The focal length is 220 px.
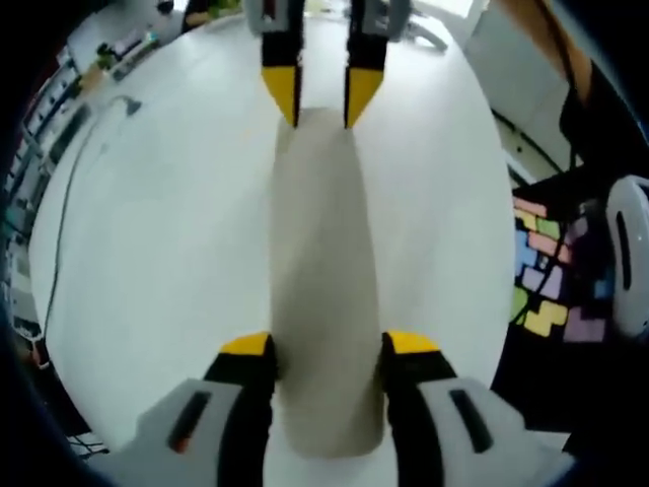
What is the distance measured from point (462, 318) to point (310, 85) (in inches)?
11.20

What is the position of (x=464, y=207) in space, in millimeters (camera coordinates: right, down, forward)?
(117, -29, 159)

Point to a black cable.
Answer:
[68,194]

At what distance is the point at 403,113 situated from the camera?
0.196 meters

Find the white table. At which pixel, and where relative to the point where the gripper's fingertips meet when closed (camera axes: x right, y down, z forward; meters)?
(162, 255), offset (-0.133, -0.039, 0.007)

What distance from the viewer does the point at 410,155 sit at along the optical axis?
0.173 meters

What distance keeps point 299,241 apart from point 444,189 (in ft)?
0.440

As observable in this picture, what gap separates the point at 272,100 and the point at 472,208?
0.764 ft

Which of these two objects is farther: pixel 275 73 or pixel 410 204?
pixel 410 204

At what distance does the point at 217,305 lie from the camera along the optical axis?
12.3cm

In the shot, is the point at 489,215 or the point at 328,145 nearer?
the point at 328,145

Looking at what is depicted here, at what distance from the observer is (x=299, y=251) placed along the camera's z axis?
113 millimetres

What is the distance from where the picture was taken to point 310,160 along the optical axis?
132 mm

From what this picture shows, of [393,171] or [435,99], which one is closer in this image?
[393,171]

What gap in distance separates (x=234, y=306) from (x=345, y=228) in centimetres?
8.7

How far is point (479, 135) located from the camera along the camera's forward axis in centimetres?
20.0

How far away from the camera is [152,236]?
0.443 ft

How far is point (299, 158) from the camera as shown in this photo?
0.435 feet

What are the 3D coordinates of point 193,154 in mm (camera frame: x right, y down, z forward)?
(-137, -85, 165)
